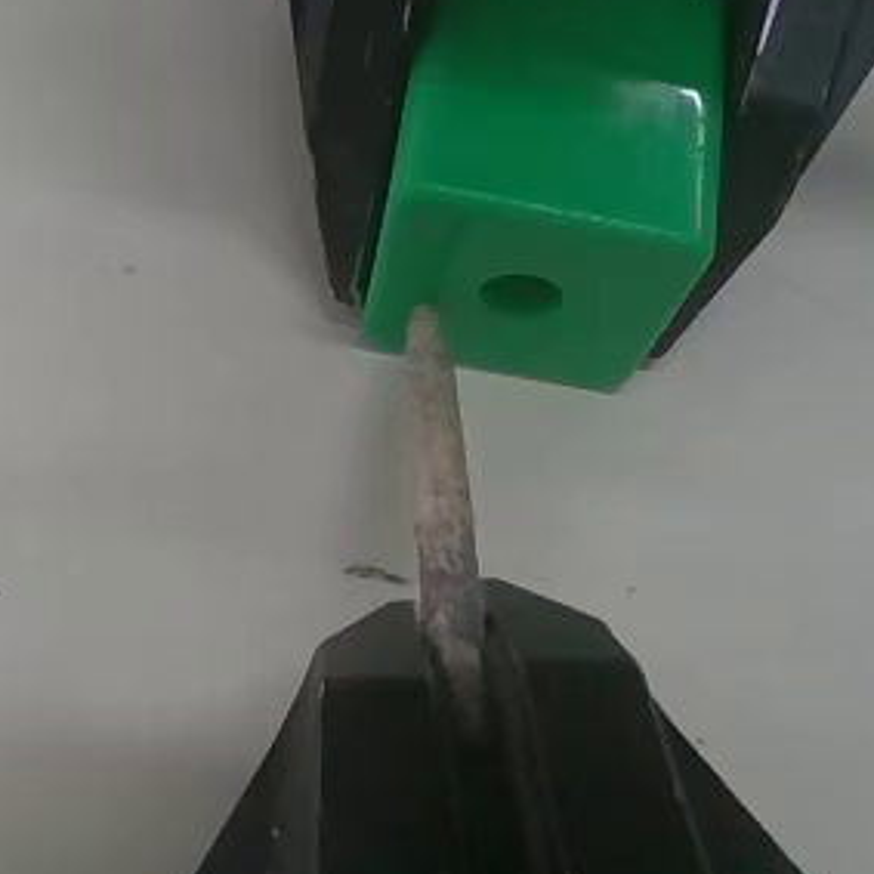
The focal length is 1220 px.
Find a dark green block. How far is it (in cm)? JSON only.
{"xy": [548, 217], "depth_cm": 10.0}
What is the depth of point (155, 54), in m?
0.13
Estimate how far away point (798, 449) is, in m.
0.12
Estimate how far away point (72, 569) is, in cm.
11.0
